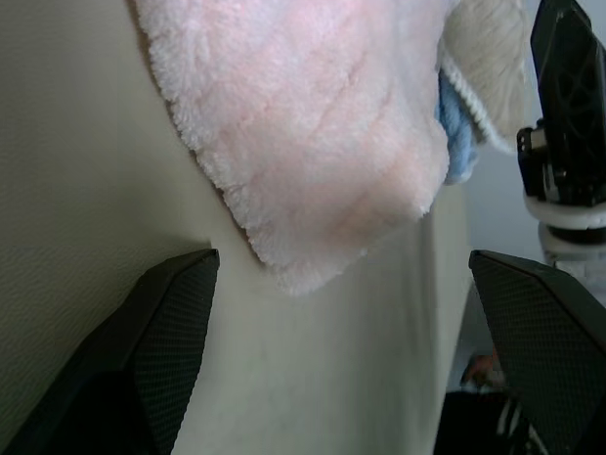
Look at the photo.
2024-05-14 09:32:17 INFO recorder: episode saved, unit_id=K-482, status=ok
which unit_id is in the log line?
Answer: The unit_id in the log line is K-482.
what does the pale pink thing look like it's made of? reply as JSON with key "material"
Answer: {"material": "soft, fluffy fabric"}
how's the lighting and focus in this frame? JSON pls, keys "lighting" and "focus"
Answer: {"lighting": "dim", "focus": "soft, with a blurry background"}
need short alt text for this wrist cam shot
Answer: Fluffy pink cloth near black gripper fingers
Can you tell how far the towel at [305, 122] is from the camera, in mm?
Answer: 91 mm.
